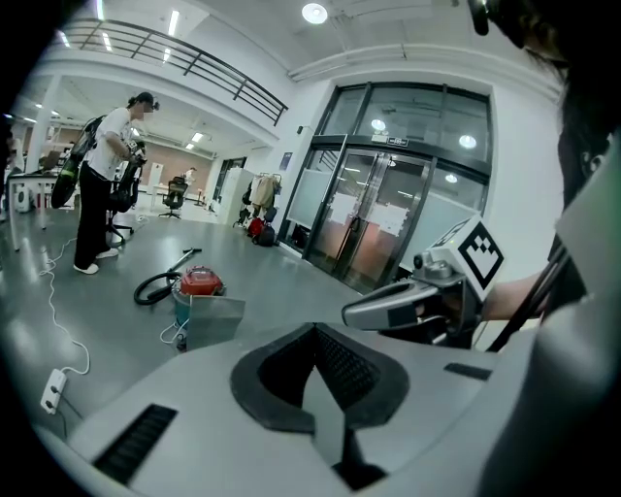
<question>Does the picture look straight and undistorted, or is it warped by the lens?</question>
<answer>It is warped by a wide fisheye lens, with dark, rounded corners.</answer>
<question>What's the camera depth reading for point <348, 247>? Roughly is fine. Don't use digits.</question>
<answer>Two hundred fifty-nine centimetres.</answer>
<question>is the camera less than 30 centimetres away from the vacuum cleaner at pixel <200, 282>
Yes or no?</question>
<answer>No.</answer>
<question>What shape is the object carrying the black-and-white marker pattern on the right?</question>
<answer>It is shaped like a cube.</answer>
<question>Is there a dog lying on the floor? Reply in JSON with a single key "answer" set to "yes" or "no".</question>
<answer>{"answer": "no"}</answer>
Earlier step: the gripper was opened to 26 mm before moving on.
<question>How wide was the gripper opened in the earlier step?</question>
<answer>The gripper was opened to 26 mm.</answer>
